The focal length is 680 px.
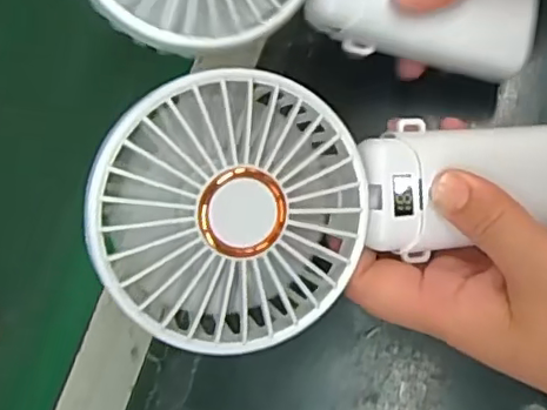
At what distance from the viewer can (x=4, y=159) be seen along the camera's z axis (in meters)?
0.356

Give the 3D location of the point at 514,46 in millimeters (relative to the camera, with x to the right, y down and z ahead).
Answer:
(100, -66, 268)

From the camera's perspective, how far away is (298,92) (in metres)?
0.220

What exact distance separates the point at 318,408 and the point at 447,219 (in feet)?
0.355

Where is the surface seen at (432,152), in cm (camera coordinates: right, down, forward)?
(5.8, -1.9, 24.2)

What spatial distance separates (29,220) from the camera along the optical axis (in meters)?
0.354

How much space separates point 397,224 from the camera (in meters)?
0.242

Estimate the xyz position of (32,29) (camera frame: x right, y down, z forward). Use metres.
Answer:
(-0.125, -0.093, 0.366)

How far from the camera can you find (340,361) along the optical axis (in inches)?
11.84

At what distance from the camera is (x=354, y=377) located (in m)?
0.298

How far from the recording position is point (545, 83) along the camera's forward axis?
30.8 cm

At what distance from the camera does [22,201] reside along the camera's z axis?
13.98 inches

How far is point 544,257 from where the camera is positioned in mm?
217
